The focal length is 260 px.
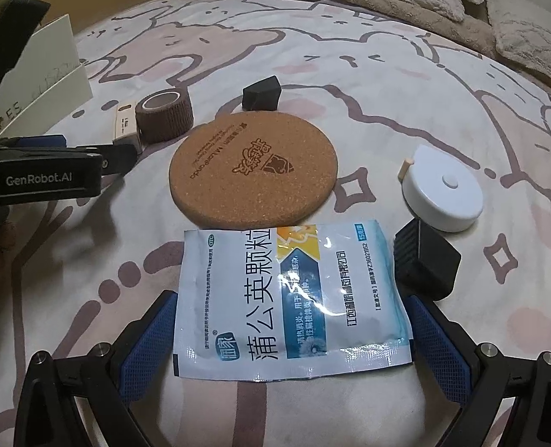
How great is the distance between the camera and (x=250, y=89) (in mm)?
170

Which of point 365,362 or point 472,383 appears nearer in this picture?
point 472,383

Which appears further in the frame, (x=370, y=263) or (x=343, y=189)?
(x=343, y=189)

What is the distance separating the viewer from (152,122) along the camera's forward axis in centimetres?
15.6

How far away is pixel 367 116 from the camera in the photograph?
0.179 metres

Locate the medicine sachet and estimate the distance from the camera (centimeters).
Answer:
[290,301], 9.5 centimeters

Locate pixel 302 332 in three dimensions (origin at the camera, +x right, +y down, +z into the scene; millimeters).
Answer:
(9, 40, 89)

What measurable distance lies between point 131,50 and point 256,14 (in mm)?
254

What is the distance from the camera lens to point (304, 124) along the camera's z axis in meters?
0.160

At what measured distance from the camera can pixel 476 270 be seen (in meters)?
0.104

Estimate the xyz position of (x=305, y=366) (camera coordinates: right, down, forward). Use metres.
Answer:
(0.010, 0.053, 0.086)

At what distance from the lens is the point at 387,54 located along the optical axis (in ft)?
0.881

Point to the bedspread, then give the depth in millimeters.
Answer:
[399,69], 240 millimeters

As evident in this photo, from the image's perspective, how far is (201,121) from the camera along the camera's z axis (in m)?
0.183

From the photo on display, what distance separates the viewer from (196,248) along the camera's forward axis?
114 mm

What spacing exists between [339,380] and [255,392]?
32 mm

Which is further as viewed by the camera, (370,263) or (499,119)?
(499,119)

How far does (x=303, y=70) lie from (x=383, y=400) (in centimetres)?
27.3

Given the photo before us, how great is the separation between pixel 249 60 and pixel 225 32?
0.165m

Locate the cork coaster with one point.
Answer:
(254, 174)
